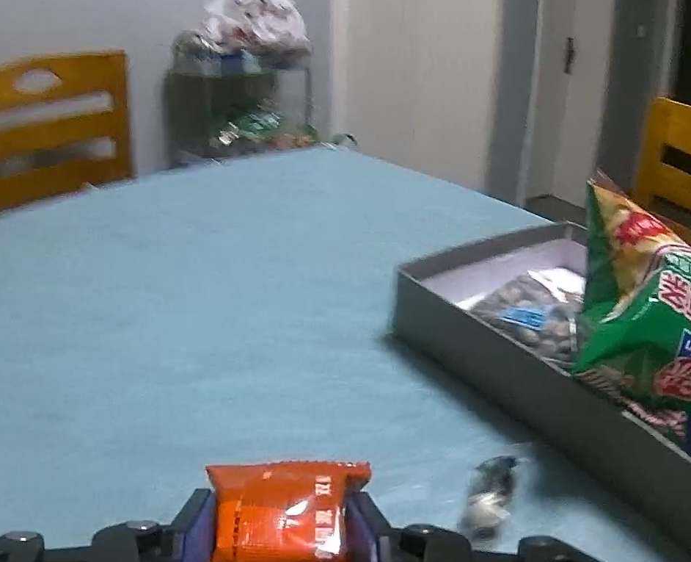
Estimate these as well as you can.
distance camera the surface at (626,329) About 197 millimeters
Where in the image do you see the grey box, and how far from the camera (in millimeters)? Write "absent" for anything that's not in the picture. (474,330), 249 millimeters
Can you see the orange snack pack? Yep
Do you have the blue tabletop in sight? Yep
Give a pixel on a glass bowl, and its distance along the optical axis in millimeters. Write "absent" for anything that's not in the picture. absent
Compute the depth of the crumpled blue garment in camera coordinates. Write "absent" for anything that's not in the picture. absent
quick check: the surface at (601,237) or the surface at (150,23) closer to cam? The surface at (601,237)
